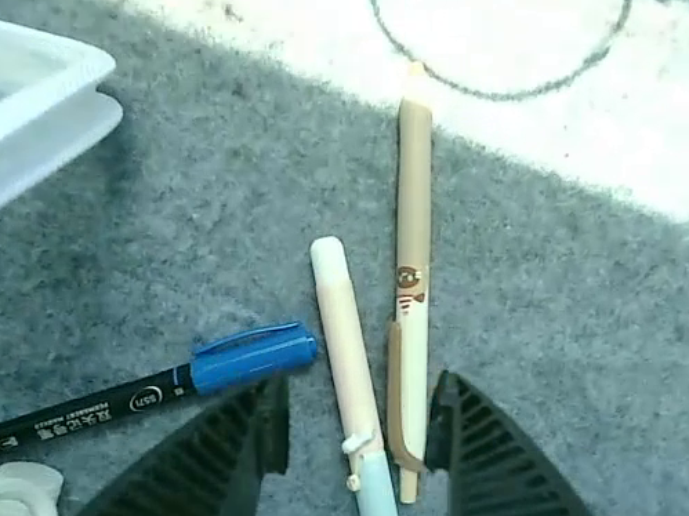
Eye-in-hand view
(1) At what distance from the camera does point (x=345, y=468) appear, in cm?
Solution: 20.7 cm.
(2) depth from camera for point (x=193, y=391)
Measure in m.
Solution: 0.198 m.
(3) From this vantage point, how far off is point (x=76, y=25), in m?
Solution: 0.214 m.
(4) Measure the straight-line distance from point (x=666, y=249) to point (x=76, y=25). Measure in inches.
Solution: 8.5 in.
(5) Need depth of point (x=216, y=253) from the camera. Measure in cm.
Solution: 21.0 cm.
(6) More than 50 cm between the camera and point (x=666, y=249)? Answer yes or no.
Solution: No.
